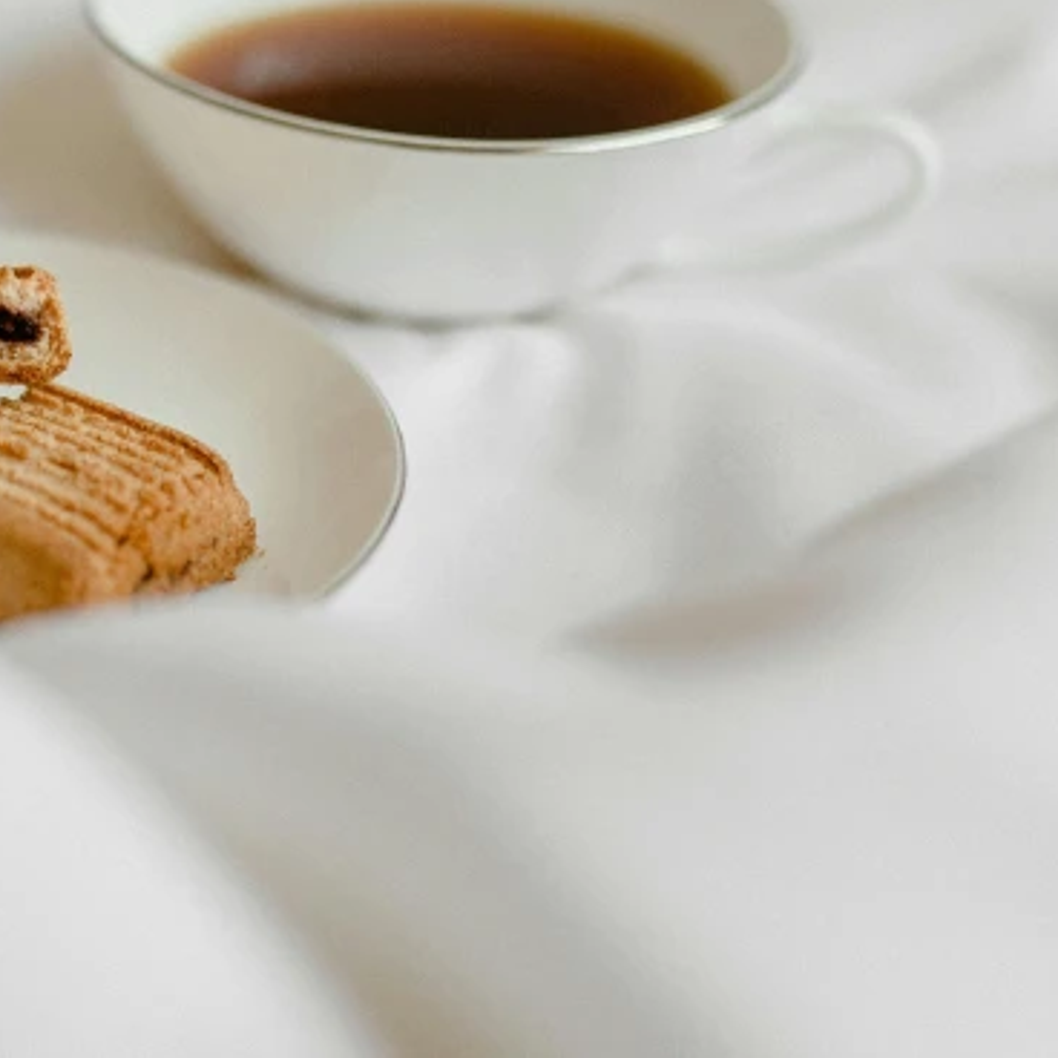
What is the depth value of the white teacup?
about 50.6 centimetres
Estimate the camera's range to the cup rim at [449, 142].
about 50.2 centimetres
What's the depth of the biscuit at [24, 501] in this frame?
about 45.7 centimetres
